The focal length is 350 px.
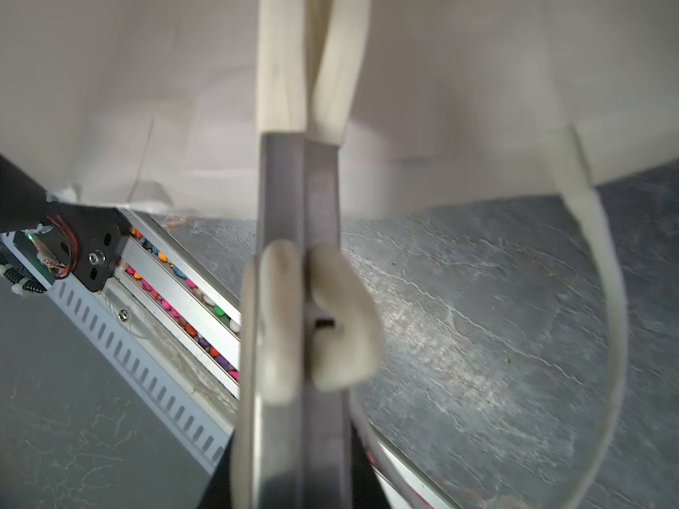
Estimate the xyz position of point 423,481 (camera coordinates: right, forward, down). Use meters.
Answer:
(0.050, 0.244, 0.134)

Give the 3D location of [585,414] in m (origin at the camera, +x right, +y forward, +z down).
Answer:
(0.125, 0.210, 0.077)

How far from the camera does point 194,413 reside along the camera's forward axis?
0.284m

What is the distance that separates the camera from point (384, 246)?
0.709ft

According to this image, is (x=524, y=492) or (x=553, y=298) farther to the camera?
(x=524, y=492)

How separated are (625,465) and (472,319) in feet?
0.322

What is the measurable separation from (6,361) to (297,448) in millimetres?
462

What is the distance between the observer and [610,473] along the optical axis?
0.699ft

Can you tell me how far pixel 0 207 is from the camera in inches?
8.05

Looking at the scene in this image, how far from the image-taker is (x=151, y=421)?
0.980 ft

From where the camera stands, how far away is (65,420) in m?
0.331

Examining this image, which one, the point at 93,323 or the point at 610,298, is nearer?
the point at 610,298

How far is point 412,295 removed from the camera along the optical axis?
218mm

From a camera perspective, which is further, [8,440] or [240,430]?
[8,440]

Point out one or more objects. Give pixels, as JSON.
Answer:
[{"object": "white cord handle", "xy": [616, 310]}]

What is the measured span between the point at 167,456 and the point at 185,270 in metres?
0.162

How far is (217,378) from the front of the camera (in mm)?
274

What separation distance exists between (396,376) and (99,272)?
0.803ft
